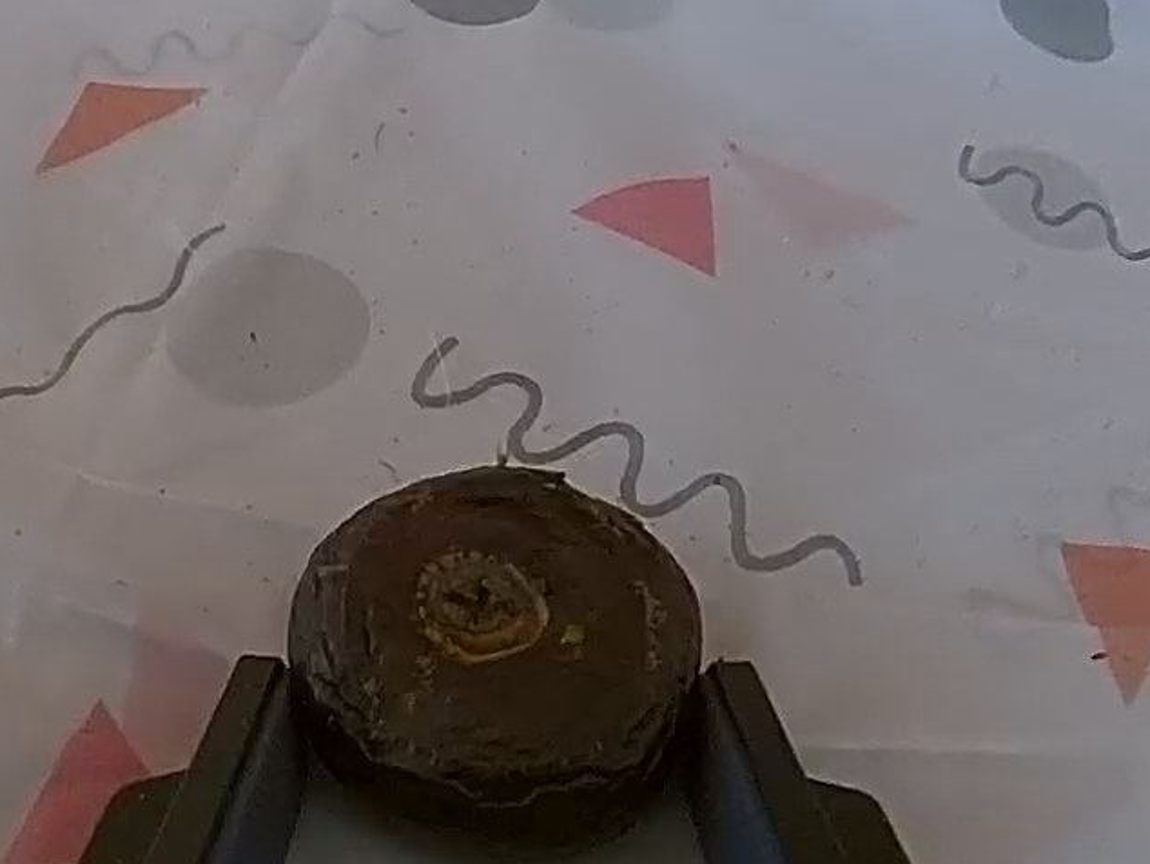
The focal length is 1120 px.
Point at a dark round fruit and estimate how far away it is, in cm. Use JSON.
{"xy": [492, 636], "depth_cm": 10.9}
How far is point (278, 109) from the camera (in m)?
0.20
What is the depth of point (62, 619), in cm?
12.8
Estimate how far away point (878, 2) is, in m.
0.23
